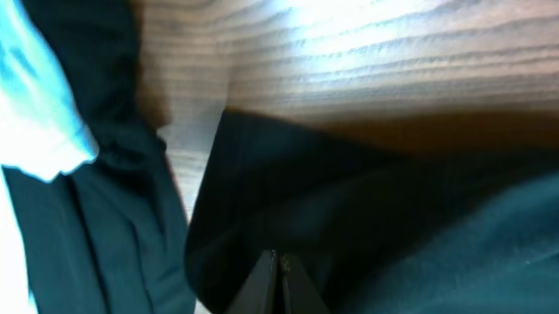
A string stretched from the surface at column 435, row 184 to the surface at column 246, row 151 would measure 14.5 cm.
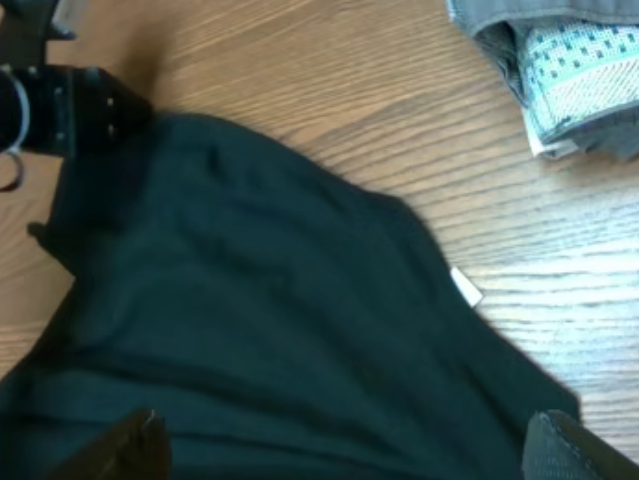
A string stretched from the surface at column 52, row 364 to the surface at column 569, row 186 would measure 45.1 cm.
